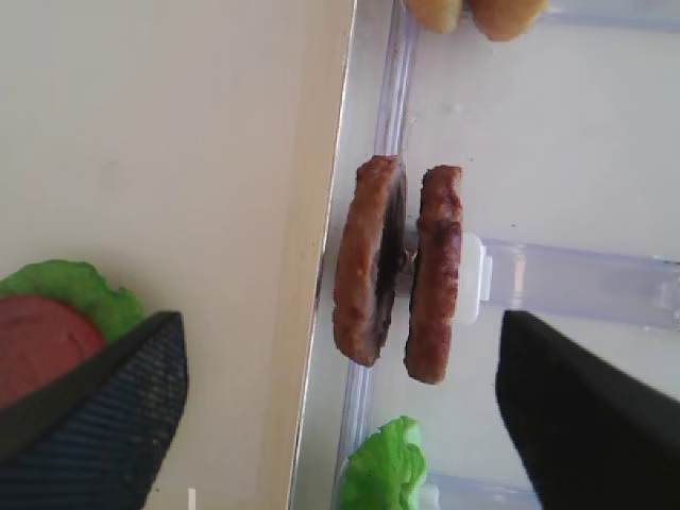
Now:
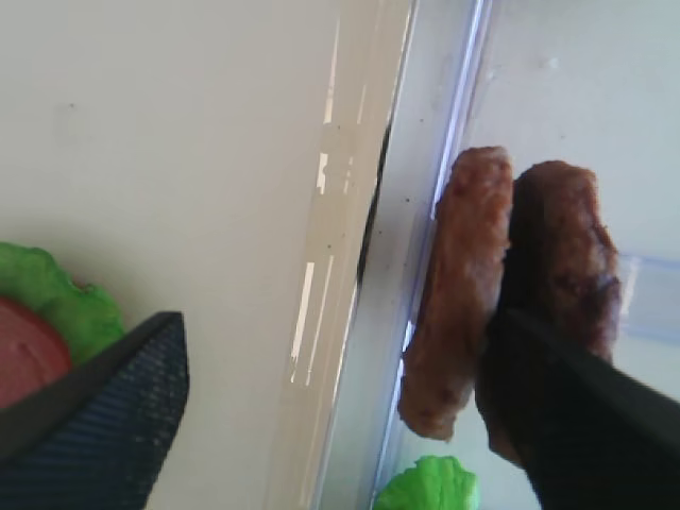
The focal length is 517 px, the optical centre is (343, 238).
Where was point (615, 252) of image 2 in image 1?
[460, 208]
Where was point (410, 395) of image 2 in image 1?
[337, 322]
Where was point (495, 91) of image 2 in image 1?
[417, 130]
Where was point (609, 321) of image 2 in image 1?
[451, 247]
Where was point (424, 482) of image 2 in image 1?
[387, 446]
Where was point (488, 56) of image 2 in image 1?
[409, 106]
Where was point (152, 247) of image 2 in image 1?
[169, 262]
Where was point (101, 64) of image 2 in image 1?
[134, 131]
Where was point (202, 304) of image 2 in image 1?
[206, 306]
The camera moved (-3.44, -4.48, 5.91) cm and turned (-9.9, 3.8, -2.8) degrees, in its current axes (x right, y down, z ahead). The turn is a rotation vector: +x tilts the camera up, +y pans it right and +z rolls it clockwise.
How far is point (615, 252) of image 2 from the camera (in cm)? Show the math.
In image 1: (460, 208)
Lens distortion: small
Corrected for the turn = (460, 208) rotated by (9.9, -3.8, 2.8) degrees = (430, 123)
Shift in x = 430 − 615 = -185 px
Pixels from centre = 430 − 343 = 87 px
Depth = (focal length × move right − pixels from centre × move ahead) ÷ shift = (517 × (-3.44) − 87 × 5.91) ÷ (-185) = (-1778.48 − 514.17) ÷ (-185) = -2292.65 ÷ (-185) = 12.4 cm
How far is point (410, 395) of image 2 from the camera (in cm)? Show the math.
In image 1: (337, 322)
Lens distortion: small
Corrected for the turn = (337, 322) rotated by (9.9, -3.8, 2.8) degrees = (301, 231)
Shift in y = 231 − 395 = -164 px
Pixels from centre = 231 − 238 = -7 px
Depth = (focal length × move down − pixels from centre × move ahead) ÷ shift = (517 × (-4.48) − (-7) × 5.91) ÷ (-164) = (-2316.16 − (-41.37)) ÷ (-164) = -2274.79 ÷ (-164) = 13.9 cm
